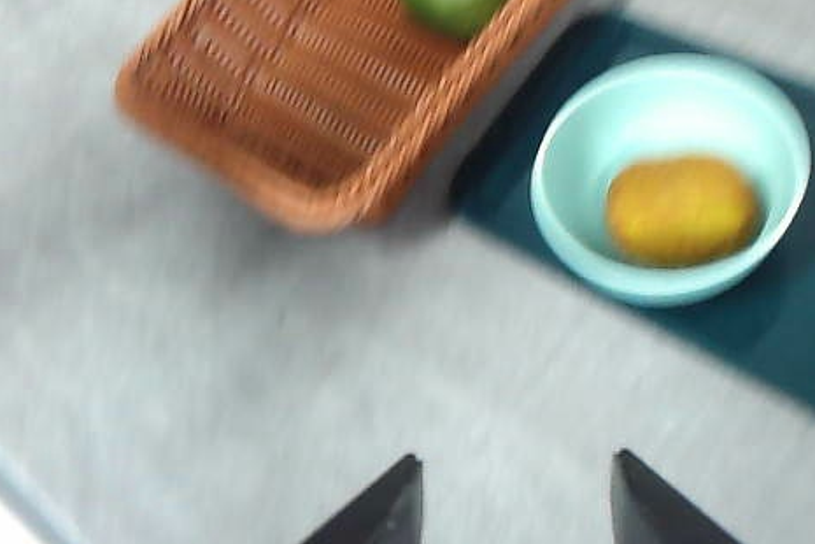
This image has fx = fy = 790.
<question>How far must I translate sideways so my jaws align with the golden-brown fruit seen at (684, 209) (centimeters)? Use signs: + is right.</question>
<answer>7.7</answer>
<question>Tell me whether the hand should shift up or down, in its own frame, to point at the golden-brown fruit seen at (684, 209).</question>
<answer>down</answer>
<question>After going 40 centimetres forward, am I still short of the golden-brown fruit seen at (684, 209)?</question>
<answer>Nope.</answer>
